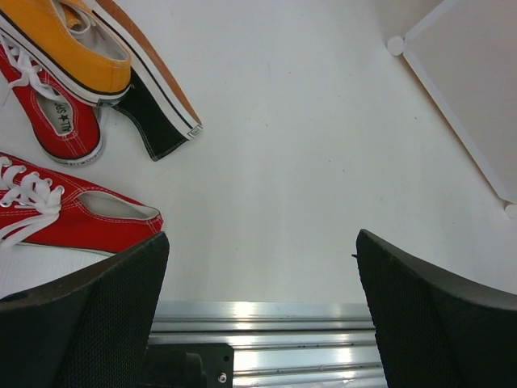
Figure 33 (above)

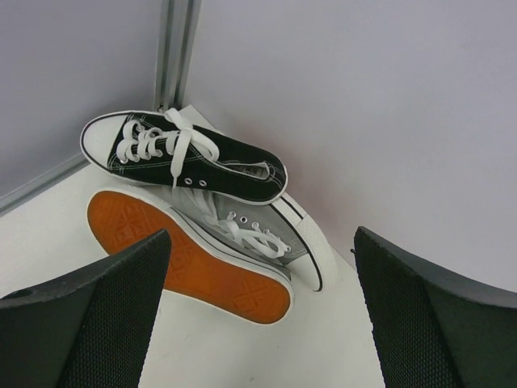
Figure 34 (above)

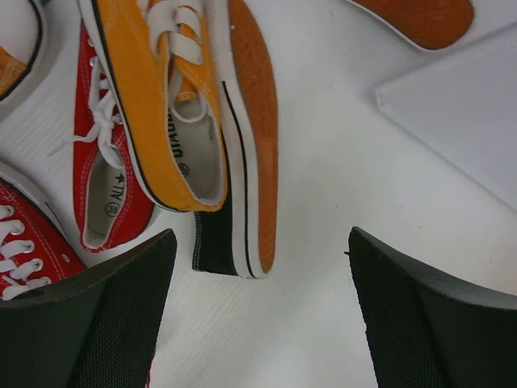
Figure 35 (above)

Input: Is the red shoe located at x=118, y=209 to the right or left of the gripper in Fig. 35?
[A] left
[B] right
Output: [A]
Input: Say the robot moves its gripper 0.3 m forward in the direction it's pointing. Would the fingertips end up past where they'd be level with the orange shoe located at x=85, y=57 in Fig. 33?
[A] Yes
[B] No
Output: [A]
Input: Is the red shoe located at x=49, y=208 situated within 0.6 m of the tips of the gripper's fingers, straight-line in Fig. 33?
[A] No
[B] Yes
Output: [B]
